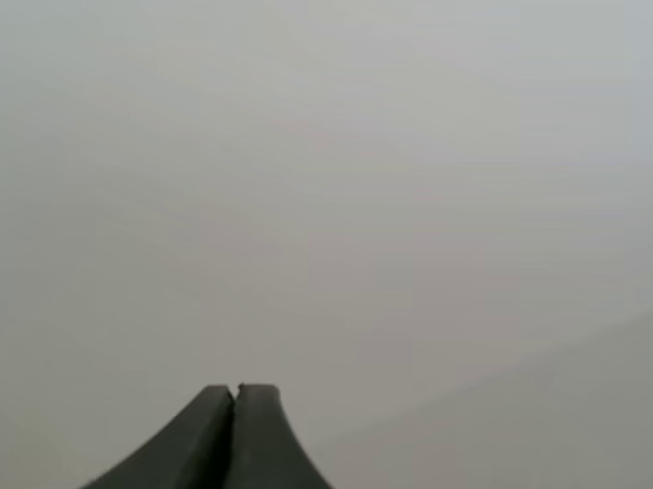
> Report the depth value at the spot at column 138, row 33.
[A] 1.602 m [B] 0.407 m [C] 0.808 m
B
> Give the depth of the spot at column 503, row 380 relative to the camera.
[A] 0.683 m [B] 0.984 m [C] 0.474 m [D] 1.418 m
C
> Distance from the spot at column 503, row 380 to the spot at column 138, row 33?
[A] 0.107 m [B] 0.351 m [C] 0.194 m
B
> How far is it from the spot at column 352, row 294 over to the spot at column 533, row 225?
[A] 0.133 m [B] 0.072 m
A
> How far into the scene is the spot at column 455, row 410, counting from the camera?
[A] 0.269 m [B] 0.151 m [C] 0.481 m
C
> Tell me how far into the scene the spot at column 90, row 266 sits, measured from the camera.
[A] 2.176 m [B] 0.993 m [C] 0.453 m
C
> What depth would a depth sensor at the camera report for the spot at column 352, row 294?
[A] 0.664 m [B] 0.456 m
B
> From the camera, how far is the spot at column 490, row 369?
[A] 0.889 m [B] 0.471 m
B
